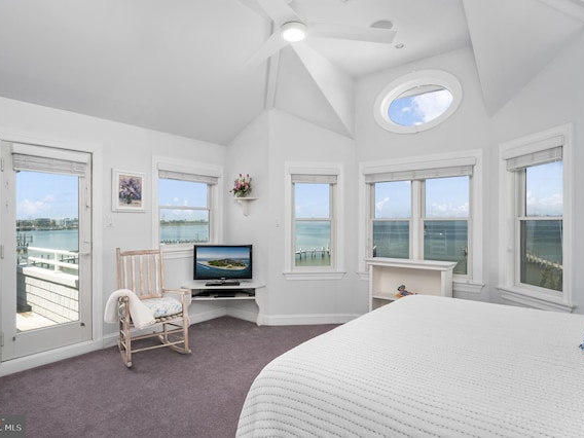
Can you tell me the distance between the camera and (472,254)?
3613mm

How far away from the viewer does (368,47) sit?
3.56m

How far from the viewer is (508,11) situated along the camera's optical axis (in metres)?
2.62

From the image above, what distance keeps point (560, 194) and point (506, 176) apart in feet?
1.66

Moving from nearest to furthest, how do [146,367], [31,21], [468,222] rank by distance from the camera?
[31,21] → [146,367] → [468,222]

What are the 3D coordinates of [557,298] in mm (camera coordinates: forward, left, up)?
(2773, -2135, -641)

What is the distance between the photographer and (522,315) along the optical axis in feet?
6.37

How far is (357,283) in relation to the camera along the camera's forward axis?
431cm

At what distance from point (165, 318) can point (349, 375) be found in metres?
2.48

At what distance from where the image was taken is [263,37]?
3.21m

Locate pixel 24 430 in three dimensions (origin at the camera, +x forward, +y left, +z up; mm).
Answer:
(2015, 1629, -1284)

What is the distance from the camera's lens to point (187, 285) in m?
4.01

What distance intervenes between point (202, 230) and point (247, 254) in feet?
2.58

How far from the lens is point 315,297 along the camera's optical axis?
169 inches

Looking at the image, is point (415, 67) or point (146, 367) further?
point (415, 67)

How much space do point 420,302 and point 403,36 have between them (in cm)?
259

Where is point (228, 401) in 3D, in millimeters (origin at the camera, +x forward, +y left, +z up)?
(2390, 451, -1296)

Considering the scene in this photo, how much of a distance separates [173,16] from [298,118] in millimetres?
1879

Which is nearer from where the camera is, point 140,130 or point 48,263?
point 48,263

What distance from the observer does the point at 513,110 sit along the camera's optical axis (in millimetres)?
3189

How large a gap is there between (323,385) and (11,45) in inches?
125

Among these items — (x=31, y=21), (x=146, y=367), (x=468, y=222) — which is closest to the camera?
(x=31, y=21)
